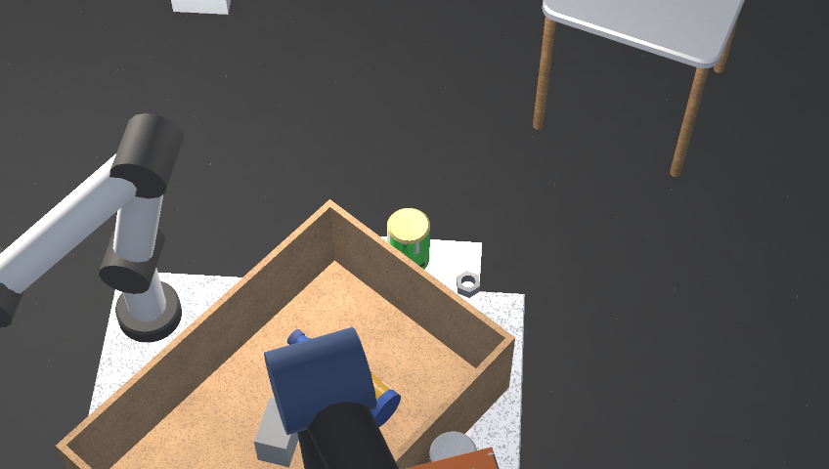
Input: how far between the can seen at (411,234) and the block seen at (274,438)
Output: 0.42 m
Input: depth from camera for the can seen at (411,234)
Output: 2.42 m
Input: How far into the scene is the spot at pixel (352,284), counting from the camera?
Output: 2.49 m
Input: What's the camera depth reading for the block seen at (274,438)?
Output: 2.25 m
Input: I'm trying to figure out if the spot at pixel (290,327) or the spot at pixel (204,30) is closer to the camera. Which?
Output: the spot at pixel (290,327)
